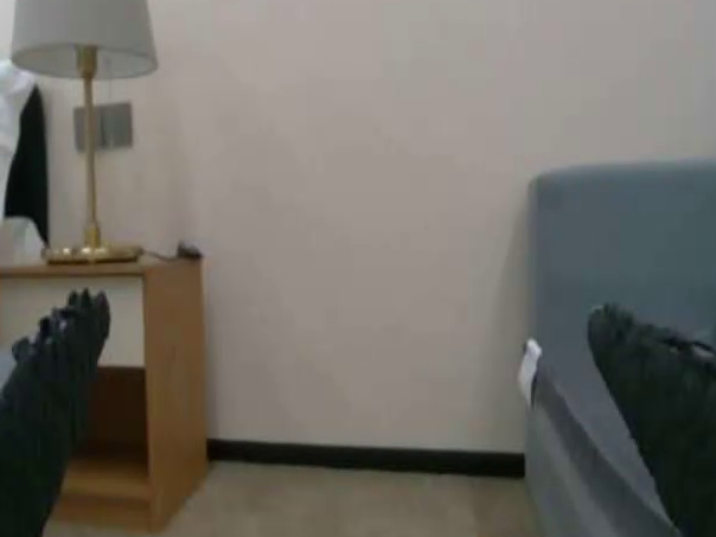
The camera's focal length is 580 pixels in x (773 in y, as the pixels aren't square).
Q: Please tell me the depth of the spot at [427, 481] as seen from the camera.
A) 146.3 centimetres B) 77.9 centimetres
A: A)
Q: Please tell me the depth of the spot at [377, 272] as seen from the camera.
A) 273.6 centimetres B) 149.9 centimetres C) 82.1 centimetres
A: B)
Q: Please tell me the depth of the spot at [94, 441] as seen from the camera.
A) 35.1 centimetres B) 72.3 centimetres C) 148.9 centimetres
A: C)
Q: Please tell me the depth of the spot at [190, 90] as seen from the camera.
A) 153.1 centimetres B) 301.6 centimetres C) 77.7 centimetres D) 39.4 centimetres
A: A)
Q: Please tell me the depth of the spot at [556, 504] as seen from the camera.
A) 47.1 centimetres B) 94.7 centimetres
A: B)
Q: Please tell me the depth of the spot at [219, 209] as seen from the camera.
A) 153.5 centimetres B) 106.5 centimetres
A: A)
